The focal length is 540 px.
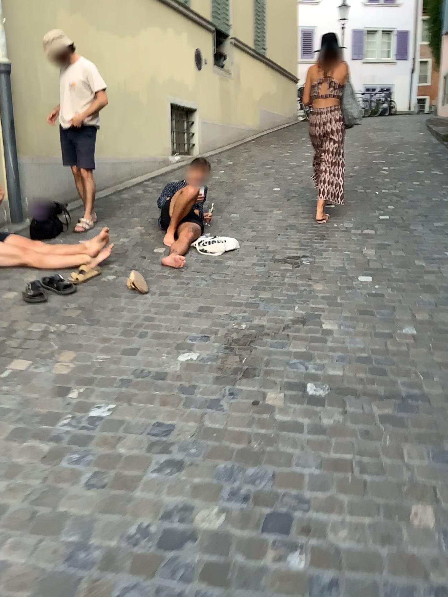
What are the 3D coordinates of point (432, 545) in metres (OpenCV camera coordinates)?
(0.60, 0.71, 1.58)

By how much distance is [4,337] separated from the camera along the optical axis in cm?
284

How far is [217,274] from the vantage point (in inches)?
148

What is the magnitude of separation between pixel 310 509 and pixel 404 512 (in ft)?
0.96

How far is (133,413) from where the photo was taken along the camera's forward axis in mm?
2204

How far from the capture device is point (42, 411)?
7.28 feet

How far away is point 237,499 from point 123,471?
1.36 feet

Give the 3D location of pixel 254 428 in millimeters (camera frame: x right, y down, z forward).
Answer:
(120, 507, 2112)

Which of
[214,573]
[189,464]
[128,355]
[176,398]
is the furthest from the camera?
[128,355]

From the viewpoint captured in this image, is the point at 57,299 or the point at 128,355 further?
the point at 57,299

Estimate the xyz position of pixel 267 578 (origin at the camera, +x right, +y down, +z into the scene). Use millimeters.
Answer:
(118, 754, 1475)

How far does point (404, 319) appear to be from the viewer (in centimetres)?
302

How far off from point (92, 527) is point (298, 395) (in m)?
1.02

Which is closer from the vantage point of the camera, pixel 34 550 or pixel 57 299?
pixel 34 550

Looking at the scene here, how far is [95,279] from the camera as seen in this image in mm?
3696

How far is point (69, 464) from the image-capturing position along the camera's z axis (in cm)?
192

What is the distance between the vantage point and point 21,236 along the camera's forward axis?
13.9ft

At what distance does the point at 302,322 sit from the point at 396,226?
219 cm

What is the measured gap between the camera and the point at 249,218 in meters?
4.85

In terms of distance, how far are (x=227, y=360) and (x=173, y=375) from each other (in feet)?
0.93

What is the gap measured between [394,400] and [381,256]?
1962mm

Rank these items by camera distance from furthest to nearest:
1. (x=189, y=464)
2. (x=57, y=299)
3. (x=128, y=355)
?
(x=57, y=299)
(x=128, y=355)
(x=189, y=464)
